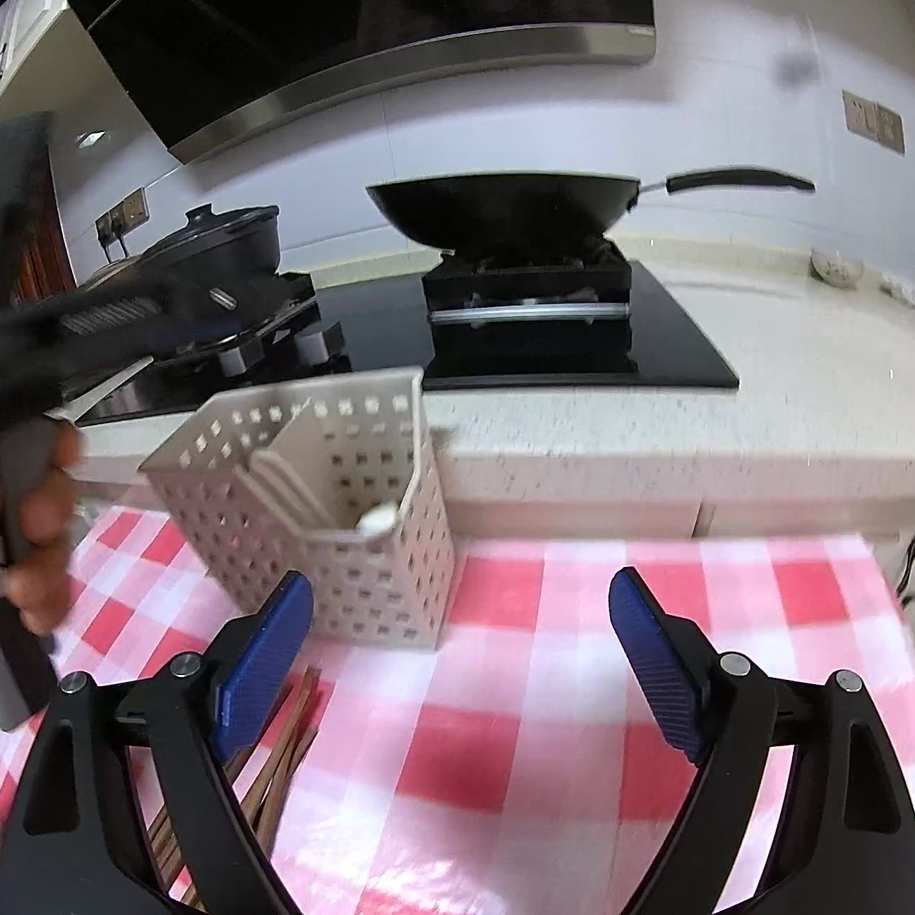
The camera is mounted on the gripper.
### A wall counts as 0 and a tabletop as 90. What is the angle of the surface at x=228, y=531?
about 1°

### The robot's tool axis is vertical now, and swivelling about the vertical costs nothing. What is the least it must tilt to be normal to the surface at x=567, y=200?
about 62°

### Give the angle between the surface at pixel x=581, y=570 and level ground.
about 0°

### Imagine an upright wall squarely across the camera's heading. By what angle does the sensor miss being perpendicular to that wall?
about 56°

